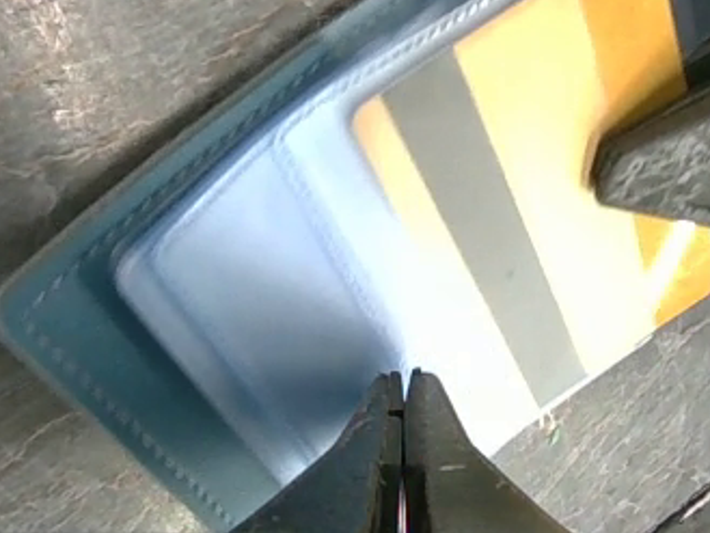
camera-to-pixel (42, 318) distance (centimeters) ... 11.4
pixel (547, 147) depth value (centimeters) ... 14.0
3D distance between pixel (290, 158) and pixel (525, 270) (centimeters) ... 5.2
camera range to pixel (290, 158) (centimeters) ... 12.2
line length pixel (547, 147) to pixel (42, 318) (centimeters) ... 8.2
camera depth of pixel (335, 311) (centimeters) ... 13.7
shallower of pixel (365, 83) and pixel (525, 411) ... pixel (365, 83)
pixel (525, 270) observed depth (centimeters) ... 15.2
